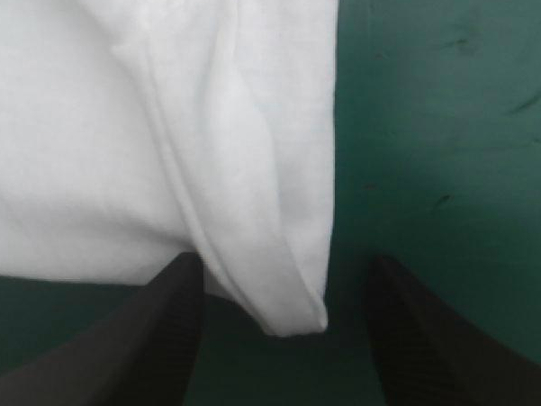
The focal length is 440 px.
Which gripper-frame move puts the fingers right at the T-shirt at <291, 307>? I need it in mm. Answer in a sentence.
Move the gripper 1 millimetre to the right, 2 millimetres down and 6 millimetres back.

